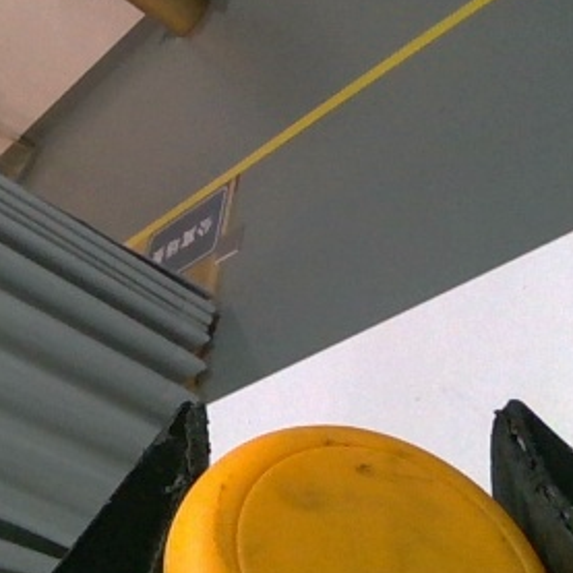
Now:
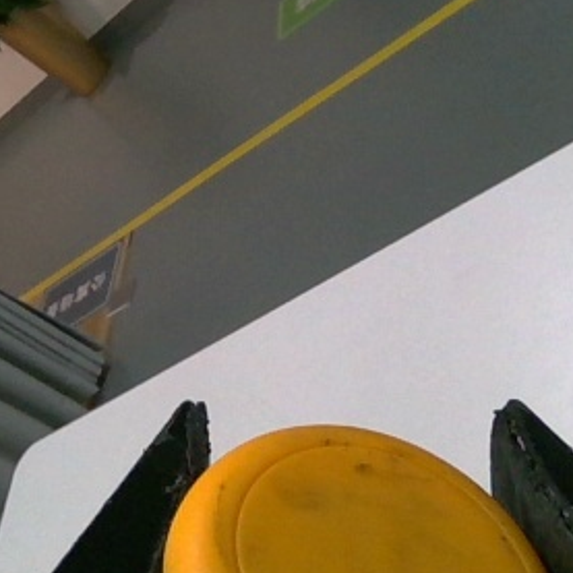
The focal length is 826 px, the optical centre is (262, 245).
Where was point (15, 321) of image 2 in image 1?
[126, 270]
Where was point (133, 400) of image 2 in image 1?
[289, 381]
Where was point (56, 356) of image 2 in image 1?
[167, 305]
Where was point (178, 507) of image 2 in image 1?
on the gripper
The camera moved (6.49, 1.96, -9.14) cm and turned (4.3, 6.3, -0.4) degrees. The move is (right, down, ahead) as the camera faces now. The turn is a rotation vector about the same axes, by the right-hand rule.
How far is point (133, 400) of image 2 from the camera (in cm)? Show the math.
Match in image 1: (289, 381)
Lens distortion: small
With the camera's turn undone = (289, 381) rotated by (-4.3, -6.3, 0.4) degrees = (197, 446)
Parallax in x = 197 - 133 = 64 px
Pixels from centre = 197 - 262 = -65 px
Depth = (focal length * move right - pixels from centre * move ahead) / parallax = (826 * 6.49 - (-65) * (-9.14)) / 64 = (5360.74 - 594.1) / 64 = 4766.64 / 64 = 74.5 cm
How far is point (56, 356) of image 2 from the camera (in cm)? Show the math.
Match in image 1: (167, 305)
Lens distortion: small
With the camera's turn undone = (167, 305) rotated by (-4.3, -6.3, 0.4) degrees = (72, 369)
Parallax in x = 72 - 56 = 16 px
Pixels from centre = 72 - 262 = -190 px
Depth = (focal length * move right - pixels from centre * move ahead) / parallax = (826 * 6.49 - (-190) * (-9.14)) / 16 = (5360.74 - 1736.6) / 16 = 3624.14 / 16 = 226.5 cm
